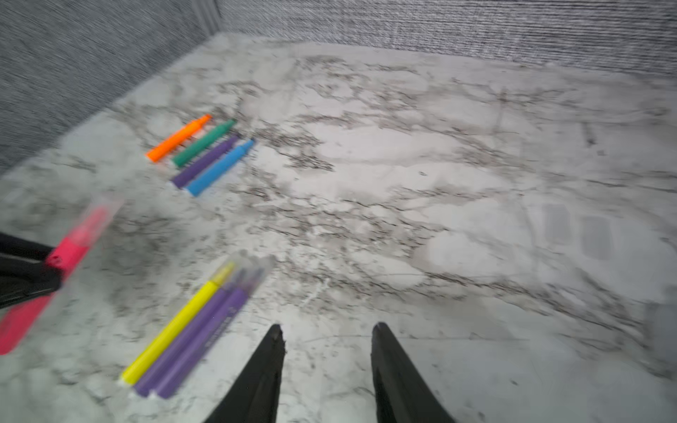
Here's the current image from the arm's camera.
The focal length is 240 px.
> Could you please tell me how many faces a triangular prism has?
Five faces
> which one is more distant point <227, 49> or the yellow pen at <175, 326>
point <227, 49>
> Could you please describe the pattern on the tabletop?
White marble with grey veins
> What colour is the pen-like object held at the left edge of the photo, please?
Pinkish red
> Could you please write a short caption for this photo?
Colourful pens lie in two groups on a table beneath a robot's gripper.
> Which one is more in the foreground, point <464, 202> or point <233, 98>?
point <464, 202>
